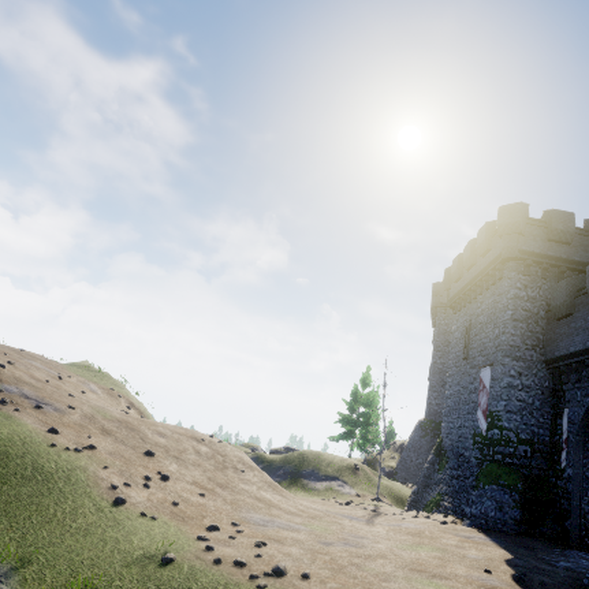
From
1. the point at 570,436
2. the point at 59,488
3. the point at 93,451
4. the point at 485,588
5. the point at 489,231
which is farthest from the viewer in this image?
the point at 489,231

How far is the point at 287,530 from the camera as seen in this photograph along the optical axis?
12333 millimetres

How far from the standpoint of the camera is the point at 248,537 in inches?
431

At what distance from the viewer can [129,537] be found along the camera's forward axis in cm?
943

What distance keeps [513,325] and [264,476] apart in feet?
49.0

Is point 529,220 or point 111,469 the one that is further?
point 529,220

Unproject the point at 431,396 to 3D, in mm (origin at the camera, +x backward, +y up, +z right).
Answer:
(-49745, -12301, 16403)

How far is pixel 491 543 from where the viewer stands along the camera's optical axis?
1481 centimetres

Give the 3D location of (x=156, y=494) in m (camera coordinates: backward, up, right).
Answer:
(-12.30, -5.53, -3.71)

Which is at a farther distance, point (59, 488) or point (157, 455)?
point (157, 455)

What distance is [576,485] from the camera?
17.4 metres

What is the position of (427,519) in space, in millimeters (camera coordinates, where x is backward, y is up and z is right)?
(-19721, -10843, 6390)

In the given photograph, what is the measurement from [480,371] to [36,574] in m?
22.9

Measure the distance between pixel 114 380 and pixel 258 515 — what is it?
18057mm

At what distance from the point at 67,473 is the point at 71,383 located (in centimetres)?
1273

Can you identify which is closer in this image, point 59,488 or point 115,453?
point 59,488

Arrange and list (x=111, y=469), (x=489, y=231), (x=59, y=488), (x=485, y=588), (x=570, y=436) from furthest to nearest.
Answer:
(x=489, y=231)
(x=570, y=436)
(x=111, y=469)
(x=59, y=488)
(x=485, y=588)

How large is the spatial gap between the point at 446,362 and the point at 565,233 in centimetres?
3028

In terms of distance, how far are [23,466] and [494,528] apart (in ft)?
59.1

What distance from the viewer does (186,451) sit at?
17.1 meters

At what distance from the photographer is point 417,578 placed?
945cm

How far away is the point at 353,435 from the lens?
1789 inches

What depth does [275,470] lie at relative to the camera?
3275 cm
